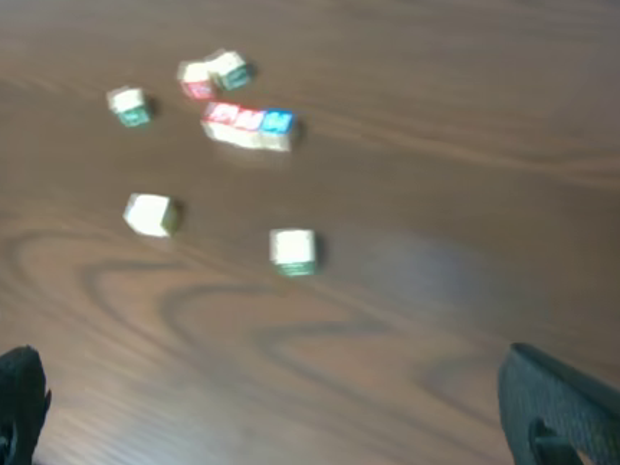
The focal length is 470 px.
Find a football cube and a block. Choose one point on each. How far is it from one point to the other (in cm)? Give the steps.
Football cube: pixel (229, 68), depth ≈ 54.4 cm
Block: pixel (127, 98), depth ≈ 55.1 cm
Gap in the image plane ≈ 12.6 cm
Depth gap = 55.1 − 54.4 = 0.7 cm
Straight-line distance = √(gap in the image plane² + depth gap²) = √(12.6² + 0.7²) = 12.6 cm
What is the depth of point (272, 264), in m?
0.44
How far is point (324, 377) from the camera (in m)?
0.38
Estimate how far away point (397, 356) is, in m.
0.38
